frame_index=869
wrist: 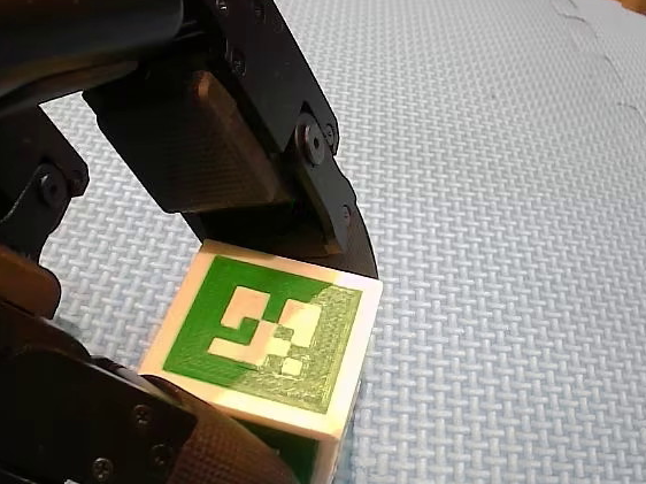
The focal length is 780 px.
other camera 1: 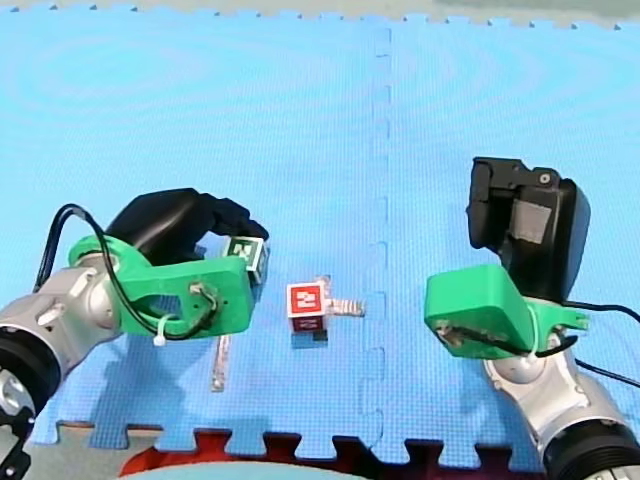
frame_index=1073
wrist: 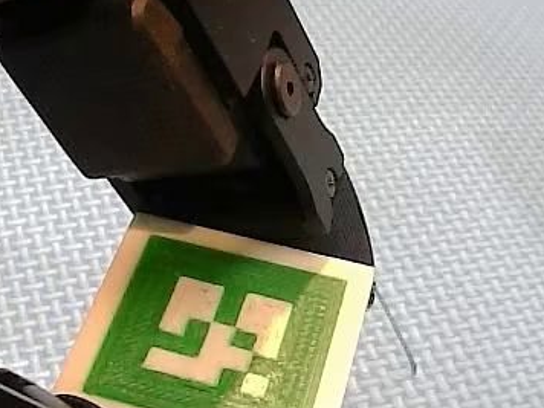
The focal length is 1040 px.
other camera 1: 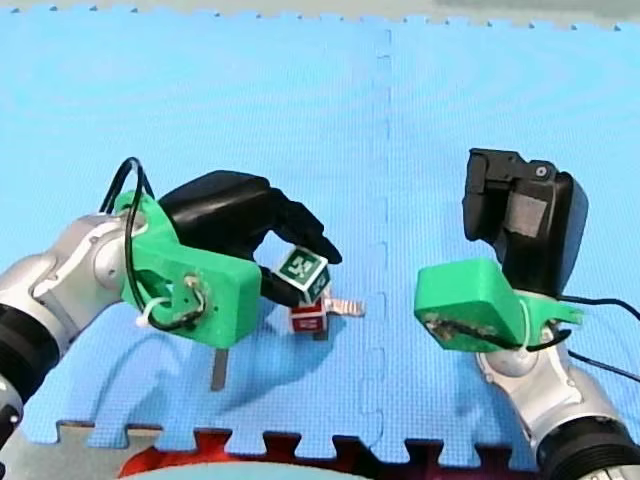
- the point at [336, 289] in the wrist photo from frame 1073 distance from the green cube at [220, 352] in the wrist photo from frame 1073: 19 mm
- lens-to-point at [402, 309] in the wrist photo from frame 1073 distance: 248 mm
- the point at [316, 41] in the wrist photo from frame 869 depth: 306 mm
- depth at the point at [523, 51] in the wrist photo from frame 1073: 359 mm
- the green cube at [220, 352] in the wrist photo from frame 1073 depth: 134 mm
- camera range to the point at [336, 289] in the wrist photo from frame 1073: 142 mm
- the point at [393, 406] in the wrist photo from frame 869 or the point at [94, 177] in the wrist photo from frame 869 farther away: the point at [94, 177] in the wrist photo from frame 869
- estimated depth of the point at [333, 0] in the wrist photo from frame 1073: 362 mm
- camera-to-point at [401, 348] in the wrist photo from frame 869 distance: 172 mm
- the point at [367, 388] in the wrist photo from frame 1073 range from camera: 227 mm
